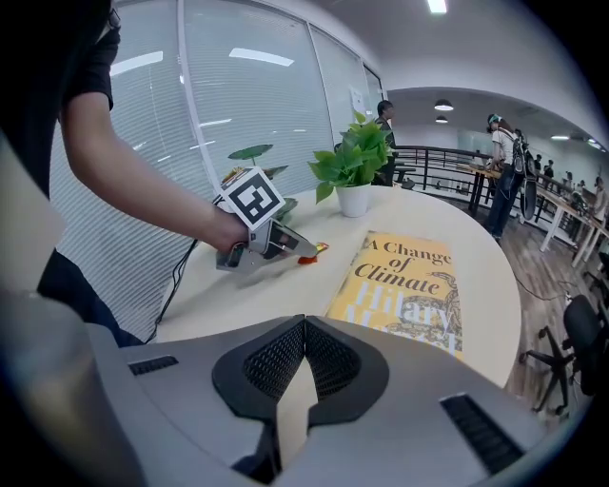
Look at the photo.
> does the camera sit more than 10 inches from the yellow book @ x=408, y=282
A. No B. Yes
A
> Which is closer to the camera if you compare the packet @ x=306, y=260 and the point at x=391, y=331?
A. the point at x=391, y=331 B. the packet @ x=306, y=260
A
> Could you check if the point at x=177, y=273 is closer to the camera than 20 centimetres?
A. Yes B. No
B
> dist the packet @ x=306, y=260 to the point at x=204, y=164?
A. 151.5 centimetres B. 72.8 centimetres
B
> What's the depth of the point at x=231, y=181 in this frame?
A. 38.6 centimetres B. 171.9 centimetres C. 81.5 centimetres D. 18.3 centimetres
D
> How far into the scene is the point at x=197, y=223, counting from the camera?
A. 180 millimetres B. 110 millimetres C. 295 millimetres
A
